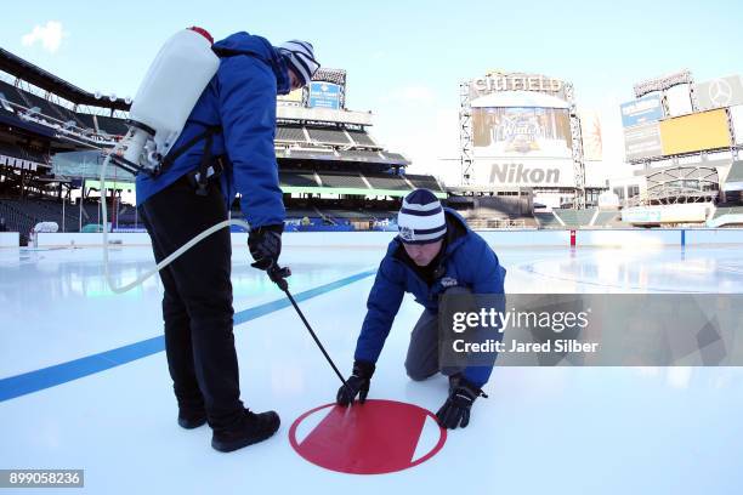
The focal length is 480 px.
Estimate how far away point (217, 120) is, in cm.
174.8
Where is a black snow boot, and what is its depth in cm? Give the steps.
Location: (245, 431)
Edge pixels: (211, 445), (278, 417)
Size in the image = sqrt((278 - 211)^2 + (445 - 417)^2) = 73 px
Physical size ≈ 26.9 cm
Distance = focal length * physical size / size in the image = 480 * 26.9 / 73 = 176.9 cm
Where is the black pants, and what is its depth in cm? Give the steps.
Location: (197, 301)
Edge pixels: (180, 180), (214, 427)
Size in the image = sqrt((214 - 180)^2 + (427 - 180)^2) = 249 px
Physical size ≈ 91.2 cm
Distance = focal length * physical size / size in the image = 480 * 91.2 / 249 = 175.8 cm
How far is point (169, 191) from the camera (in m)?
1.73
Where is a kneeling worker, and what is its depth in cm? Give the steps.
Location: (426, 277)
Edge pixels: (434, 194), (438, 422)
Size in the image = sqrt((438 - 434)^2 + (422 - 194)^2) = 228 px
Physical size ≈ 102.1 cm
Distance = focal length * physical size / size in the image = 480 * 102.1 / 228 = 214.9 cm
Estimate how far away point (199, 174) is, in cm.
171.0
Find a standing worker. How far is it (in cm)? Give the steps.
Location: (202, 204)
Edge pixels: (198, 426), (245, 33)
Size in the image = sqrt((245 - 198)^2 + (426 - 33)^2) = 396 px
Physical size ≈ 143.0 cm
Distance = focal length * physical size / size in the image = 480 * 143.0 / 396 = 173.3 cm
